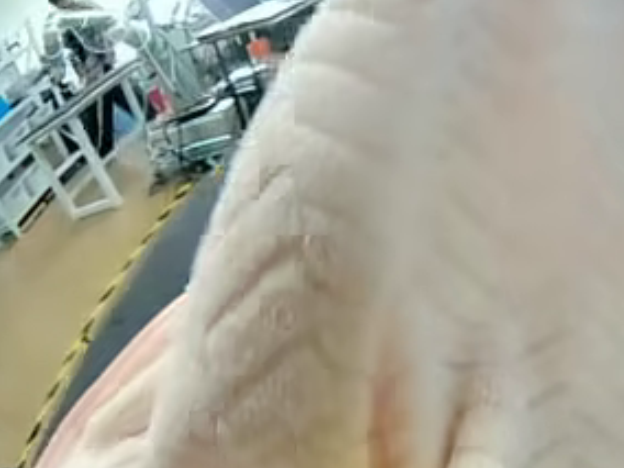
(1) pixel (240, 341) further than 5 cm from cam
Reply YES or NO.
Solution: YES
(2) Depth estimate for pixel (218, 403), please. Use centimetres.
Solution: roughly 11.5 cm
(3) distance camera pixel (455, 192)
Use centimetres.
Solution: roughly 12.6 cm
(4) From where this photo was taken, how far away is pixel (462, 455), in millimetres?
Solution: roughly 107 mm
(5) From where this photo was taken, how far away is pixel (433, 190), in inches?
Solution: roughly 4.9 in
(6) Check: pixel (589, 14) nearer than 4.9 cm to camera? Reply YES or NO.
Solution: NO
